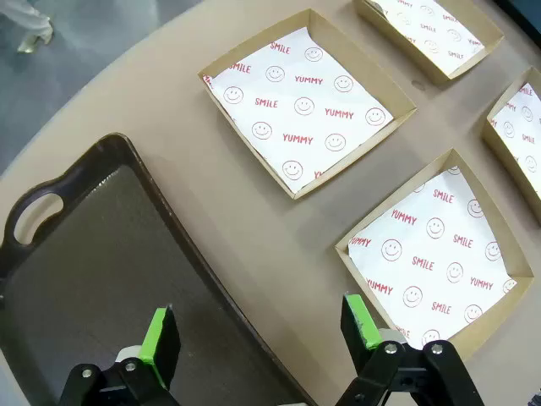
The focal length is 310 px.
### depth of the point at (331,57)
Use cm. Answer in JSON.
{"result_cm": 26.4}

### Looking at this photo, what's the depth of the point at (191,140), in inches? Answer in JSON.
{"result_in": 10.8}

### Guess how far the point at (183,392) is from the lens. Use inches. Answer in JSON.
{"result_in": 9.1}

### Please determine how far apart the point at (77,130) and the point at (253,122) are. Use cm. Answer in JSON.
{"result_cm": 20.1}

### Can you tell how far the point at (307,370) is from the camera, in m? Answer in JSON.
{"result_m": 0.230}

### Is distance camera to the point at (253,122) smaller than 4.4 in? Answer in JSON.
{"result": false}

